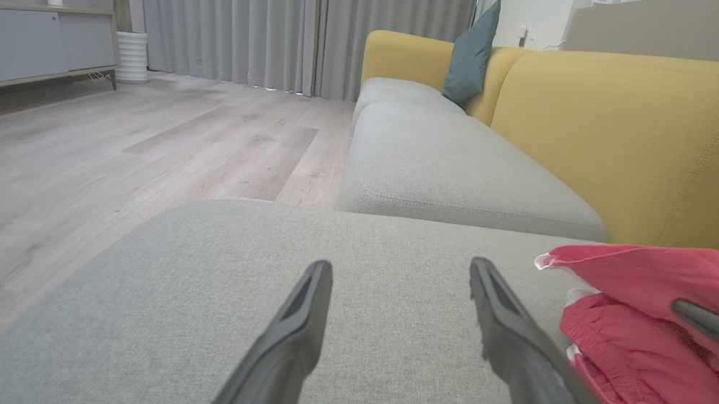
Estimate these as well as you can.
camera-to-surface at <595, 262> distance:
0.2 m
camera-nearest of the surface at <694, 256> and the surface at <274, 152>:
the surface at <694, 256>
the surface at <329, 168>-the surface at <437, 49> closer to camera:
the surface at <329, 168>
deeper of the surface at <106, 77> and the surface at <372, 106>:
the surface at <106, 77>
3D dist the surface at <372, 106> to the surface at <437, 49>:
1.5 m
